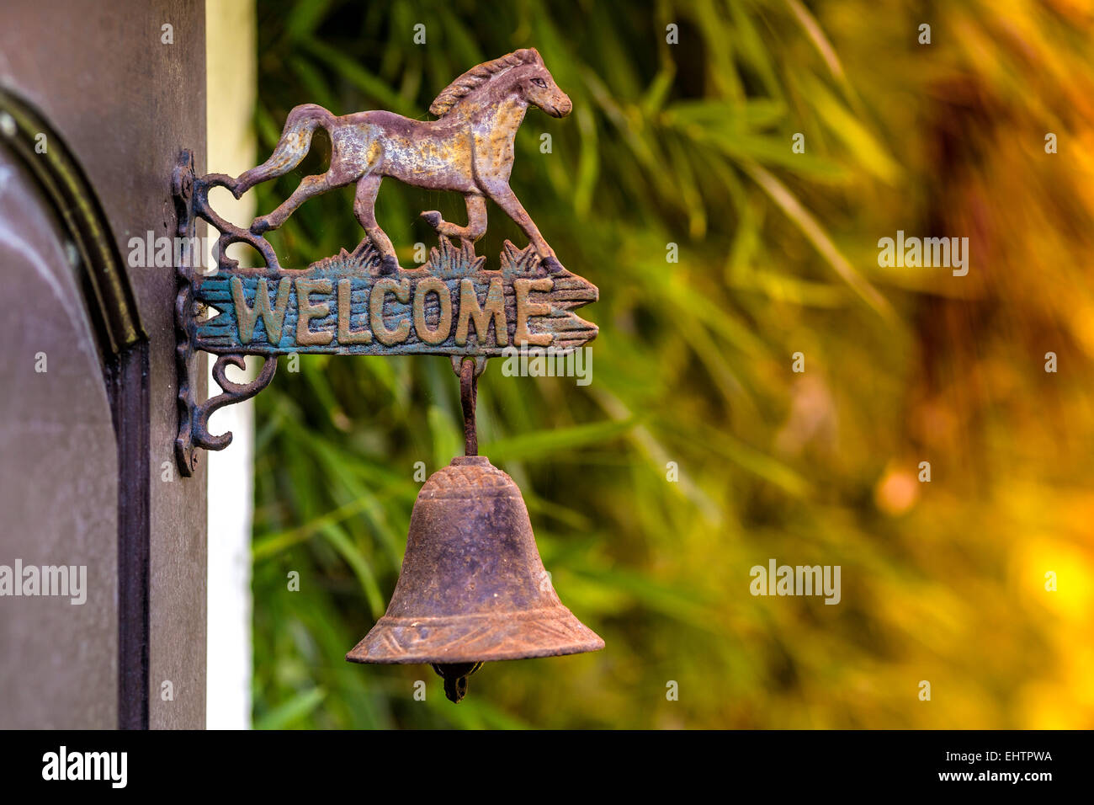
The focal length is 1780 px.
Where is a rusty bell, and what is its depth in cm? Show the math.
Location: (470, 583)
Edge pixels: (459, 699), (480, 455)
Size in pixels = sqrt((480 - 459)^2 + (699 - 455)^2) = 245 px
Real size: about 11.5 cm
Distance = focal length * real size / size in pixels = 1780 * 11.5 / 245 = 83.6 cm
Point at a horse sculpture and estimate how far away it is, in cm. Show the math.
Location: (425, 150)
Edge pixels: (234, 193), (569, 111)
Size in pixels = sqrt((569 - 234)^2 + (193 - 111)^2) = 345 px
Real size: about 16.2 cm
Distance = focal length * real size / size in pixels = 1780 * 16.2 / 345 = 83.6 cm
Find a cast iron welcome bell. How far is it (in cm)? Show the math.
Location: (406, 312)
Edge pixels: (353, 115), (463, 693)
Size in pixels = sqrt((463 - 353)^2 + (693 - 115)^2) = 588 px
Real size: about 27.2 cm
Distance = focal length * real size / size in pixels = 1780 * 27.2 / 588 = 82.3 cm
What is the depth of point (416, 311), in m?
0.809
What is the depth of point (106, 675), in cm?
74.4
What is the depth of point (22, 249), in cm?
69.3
